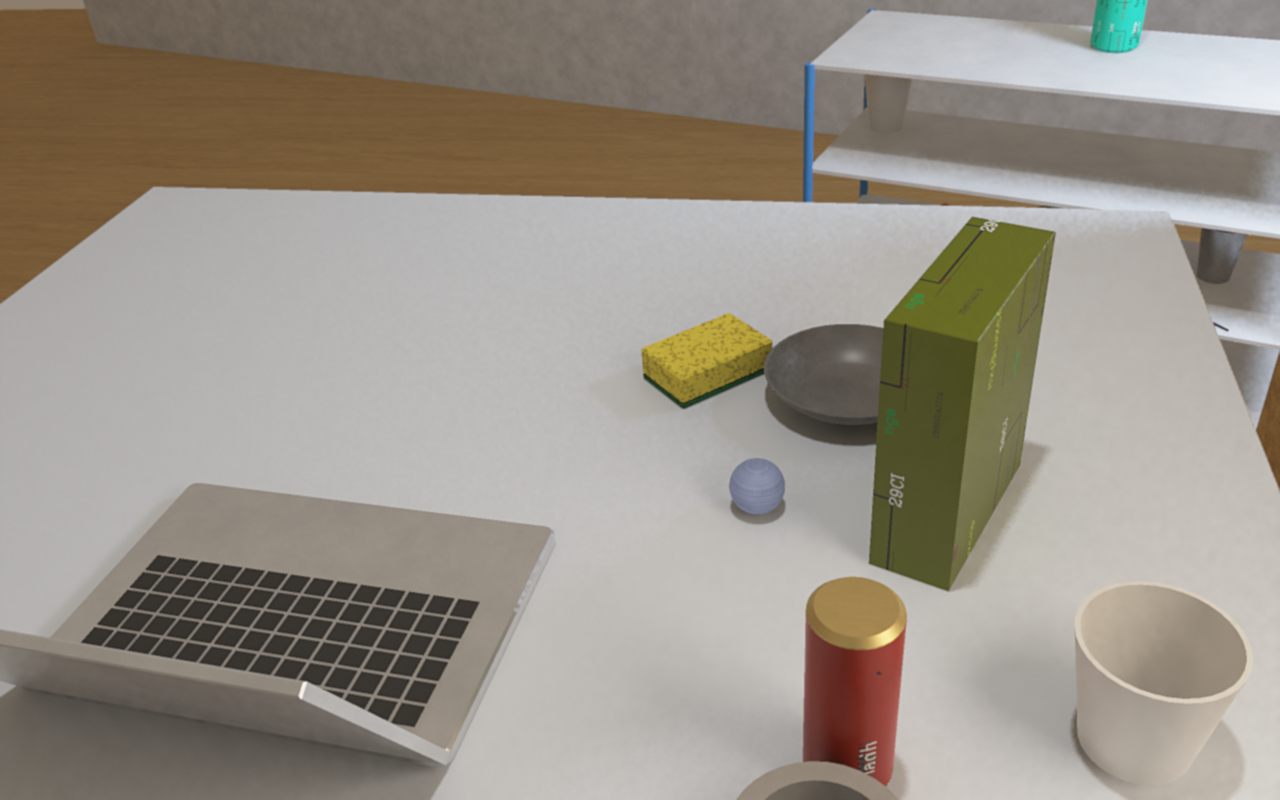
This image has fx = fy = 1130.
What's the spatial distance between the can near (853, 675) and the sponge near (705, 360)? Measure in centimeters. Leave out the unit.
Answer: 44.4
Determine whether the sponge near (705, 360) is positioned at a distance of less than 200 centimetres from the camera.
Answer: yes
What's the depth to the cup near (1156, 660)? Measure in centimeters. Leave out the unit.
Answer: 68.2
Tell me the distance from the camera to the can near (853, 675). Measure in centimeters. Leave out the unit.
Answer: 59.3
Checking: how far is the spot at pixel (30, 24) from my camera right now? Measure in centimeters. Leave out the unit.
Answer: 553.4
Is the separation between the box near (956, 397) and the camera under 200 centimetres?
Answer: yes
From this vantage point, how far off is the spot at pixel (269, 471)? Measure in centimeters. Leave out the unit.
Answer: 96.1
